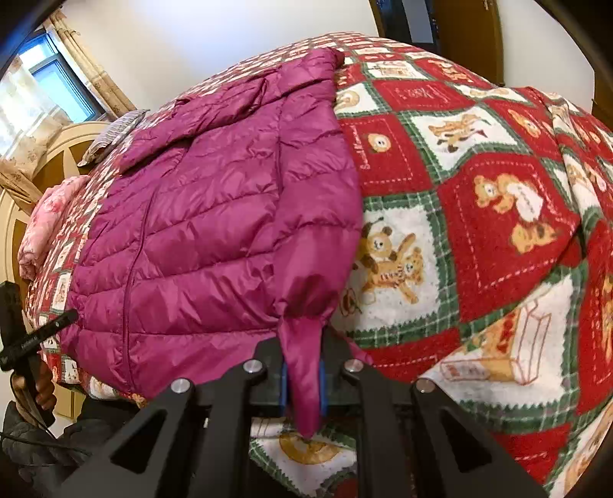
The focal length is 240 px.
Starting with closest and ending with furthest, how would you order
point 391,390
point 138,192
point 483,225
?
1. point 391,390
2. point 483,225
3. point 138,192

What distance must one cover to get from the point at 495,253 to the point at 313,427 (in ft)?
0.35

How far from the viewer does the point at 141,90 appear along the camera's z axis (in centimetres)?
146.7

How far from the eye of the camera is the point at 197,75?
5.132 ft

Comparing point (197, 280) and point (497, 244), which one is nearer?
point (497, 244)

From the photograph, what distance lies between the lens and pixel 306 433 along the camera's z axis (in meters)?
0.08

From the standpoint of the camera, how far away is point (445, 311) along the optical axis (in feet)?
0.31

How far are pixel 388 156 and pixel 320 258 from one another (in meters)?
0.10

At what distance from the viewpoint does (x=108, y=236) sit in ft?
0.74

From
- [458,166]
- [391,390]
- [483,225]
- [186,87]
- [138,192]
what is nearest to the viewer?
[391,390]

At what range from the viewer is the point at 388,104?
18.1cm

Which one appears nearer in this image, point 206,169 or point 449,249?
point 449,249

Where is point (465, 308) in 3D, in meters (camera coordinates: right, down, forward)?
(0.072, 0.020, 0.082)

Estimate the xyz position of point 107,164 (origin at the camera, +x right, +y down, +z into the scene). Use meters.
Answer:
(-0.839, -0.425, 0.705)

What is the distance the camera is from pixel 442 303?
0.321 ft

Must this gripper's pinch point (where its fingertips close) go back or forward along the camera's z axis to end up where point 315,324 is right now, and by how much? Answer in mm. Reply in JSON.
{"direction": "back", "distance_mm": 25}

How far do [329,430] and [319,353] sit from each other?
2.20 inches

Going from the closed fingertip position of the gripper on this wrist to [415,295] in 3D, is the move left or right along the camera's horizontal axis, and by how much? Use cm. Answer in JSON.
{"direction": "right", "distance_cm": 6.1}

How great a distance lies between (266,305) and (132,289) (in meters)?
0.13

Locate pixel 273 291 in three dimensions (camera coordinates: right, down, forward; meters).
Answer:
(-0.013, 0.015, 0.118)

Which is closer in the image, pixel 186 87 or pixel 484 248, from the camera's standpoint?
pixel 484 248

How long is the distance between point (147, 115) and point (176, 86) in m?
0.67

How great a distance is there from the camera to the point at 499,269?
0.07 m

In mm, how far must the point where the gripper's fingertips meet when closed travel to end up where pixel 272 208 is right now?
76

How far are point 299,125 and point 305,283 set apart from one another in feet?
0.48

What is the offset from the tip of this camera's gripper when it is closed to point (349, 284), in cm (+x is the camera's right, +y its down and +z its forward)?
(2.9, -2.3, 1.0)

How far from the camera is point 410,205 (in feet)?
0.45
